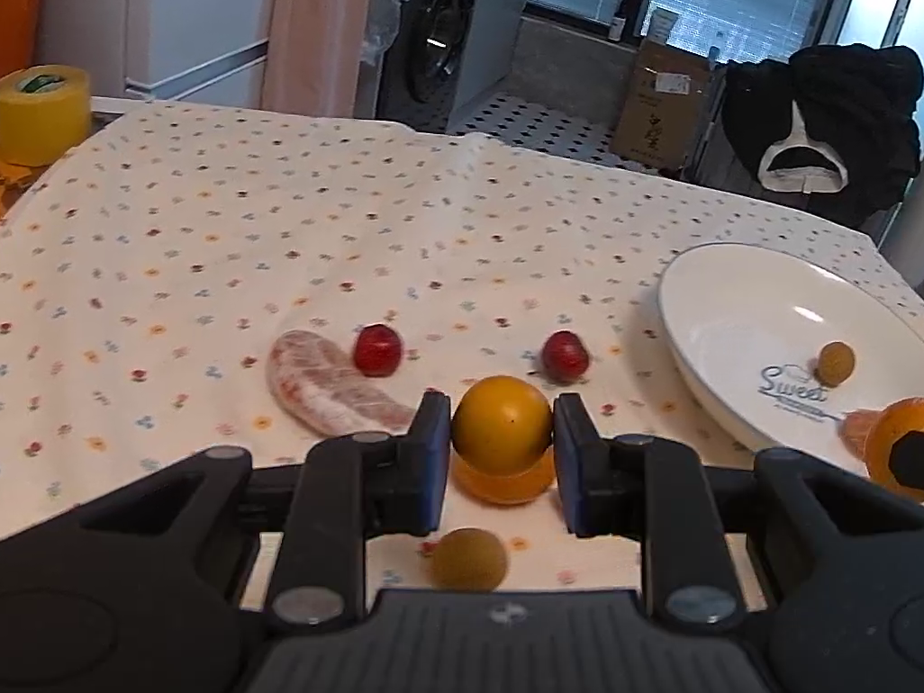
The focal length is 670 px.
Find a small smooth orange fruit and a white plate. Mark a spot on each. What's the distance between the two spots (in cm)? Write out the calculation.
Small smooth orange fruit: at (504, 418), depth ≈ 13.8 cm
White plate: at (749, 317), depth ≈ 41.4 cm
Difference in the image plane ≈ 15.8 cm
Depth difference = 41.4 − 13.8 = 27.6 cm
Total distance = √(difference in the image plane² + depth difference²) = √(15.8² + 27.6²) = 31.8 cm
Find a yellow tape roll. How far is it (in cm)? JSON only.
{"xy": [40, 105], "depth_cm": 37.6}
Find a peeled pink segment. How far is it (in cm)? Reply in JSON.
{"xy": [314, 382], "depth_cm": 27.4}
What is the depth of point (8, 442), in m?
0.215
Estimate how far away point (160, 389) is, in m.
0.269
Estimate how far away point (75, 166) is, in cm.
36.6
